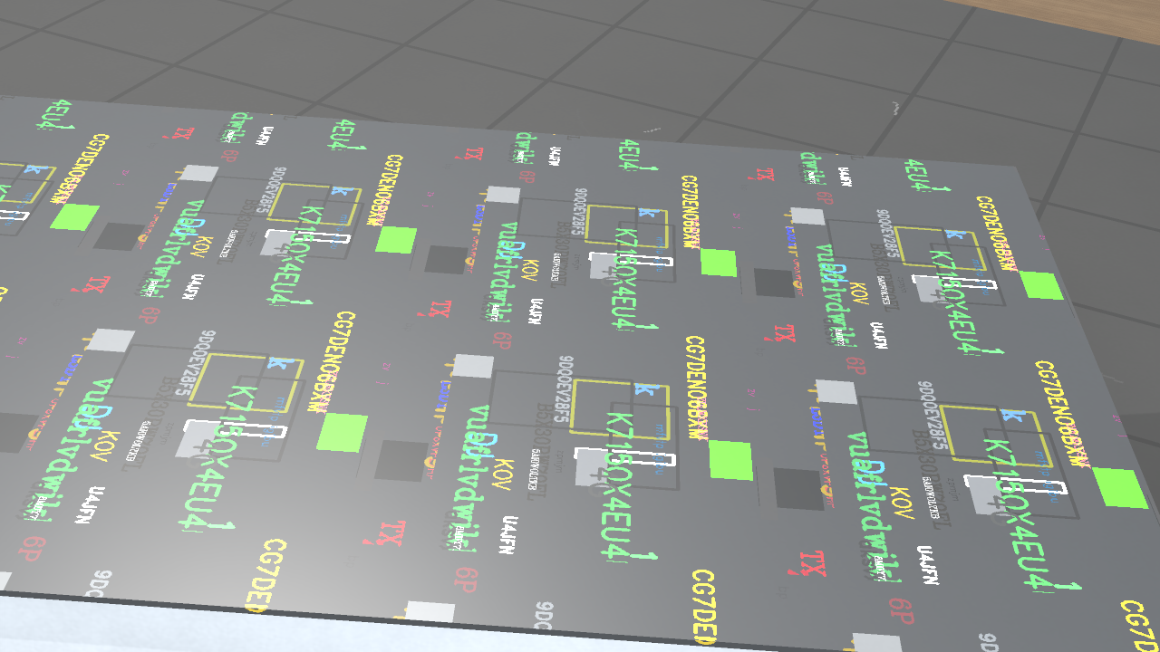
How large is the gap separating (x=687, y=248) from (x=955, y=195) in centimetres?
6.0

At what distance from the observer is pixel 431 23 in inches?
16.64

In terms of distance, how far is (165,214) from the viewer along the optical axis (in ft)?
0.942

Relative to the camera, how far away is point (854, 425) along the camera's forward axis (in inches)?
9.63

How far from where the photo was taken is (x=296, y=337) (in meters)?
0.256

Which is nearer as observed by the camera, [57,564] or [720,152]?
[57,564]

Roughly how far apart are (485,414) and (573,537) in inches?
1.21

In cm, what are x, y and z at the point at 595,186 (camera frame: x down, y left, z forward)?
(-2.7, -0.3, 30.6)

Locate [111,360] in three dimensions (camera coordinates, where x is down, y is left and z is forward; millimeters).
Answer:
(5, 73, 248)

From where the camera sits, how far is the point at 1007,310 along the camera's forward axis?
0.276 meters

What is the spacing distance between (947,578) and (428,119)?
0.647ft

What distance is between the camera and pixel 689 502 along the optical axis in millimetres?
227

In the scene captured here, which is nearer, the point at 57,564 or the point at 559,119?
the point at 57,564

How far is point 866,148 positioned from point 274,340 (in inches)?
6.79

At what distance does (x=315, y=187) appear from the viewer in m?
0.299

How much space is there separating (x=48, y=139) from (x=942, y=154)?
0.200 meters

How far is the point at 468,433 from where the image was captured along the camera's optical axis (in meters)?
0.237

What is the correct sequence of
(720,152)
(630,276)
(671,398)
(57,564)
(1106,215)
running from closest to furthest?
(57,564) < (671,398) < (630,276) < (720,152) < (1106,215)

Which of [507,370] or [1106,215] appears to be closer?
[507,370]

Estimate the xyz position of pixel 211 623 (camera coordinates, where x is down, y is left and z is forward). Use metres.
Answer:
(0.039, 0.048, 0.207)

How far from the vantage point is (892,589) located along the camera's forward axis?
0.700ft

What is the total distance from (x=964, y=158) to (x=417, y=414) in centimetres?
18.2

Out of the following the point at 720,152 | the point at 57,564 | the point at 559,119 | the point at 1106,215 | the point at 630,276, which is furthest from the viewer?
the point at 559,119
